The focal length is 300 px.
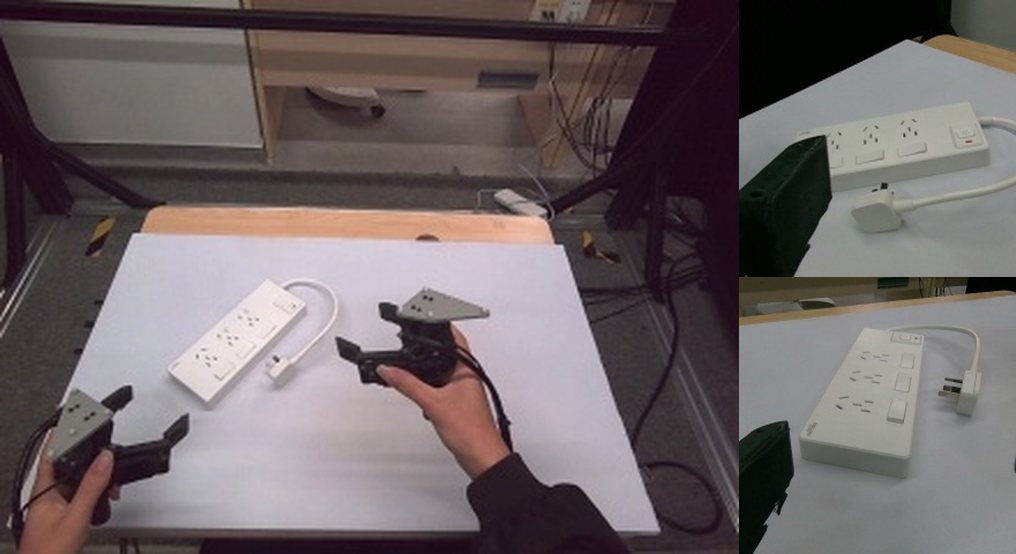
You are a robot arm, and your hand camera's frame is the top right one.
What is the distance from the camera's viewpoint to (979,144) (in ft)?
0.937

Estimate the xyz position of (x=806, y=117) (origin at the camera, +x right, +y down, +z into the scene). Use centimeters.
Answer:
(-10.0, -3.1, 44.8)

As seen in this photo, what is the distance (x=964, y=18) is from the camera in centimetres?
158.0

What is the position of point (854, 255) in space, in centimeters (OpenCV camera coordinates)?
(-1.8, 9.9, 25.8)

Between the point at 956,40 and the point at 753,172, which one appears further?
the point at 956,40

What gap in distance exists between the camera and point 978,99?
0.385 meters

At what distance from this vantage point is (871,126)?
1.155ft

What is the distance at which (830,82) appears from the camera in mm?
517

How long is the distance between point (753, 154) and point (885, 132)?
0.182 meters

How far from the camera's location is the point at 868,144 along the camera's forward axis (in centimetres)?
32.9

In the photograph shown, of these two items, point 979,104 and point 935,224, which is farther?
point 979,104

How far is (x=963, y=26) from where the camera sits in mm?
1611

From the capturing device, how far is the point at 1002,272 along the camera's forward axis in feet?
0.702

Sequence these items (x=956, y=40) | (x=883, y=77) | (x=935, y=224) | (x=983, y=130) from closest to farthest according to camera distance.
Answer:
(x=935, y=224)
(x=983, y=130)
(x=883, y=77)
(x=956, y=40)

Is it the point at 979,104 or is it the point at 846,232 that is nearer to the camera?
the point at 846,232

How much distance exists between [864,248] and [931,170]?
9.8cm

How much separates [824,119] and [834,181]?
14.2cm

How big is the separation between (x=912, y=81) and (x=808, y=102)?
0.166 m

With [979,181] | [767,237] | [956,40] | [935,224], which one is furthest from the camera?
[956,40]

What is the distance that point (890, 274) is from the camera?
0.236 m

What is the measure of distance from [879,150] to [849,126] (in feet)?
0.211

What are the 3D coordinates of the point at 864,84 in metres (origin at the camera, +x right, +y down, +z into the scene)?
(-0.019, -0.088, 0.488)

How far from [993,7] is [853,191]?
4.741ft
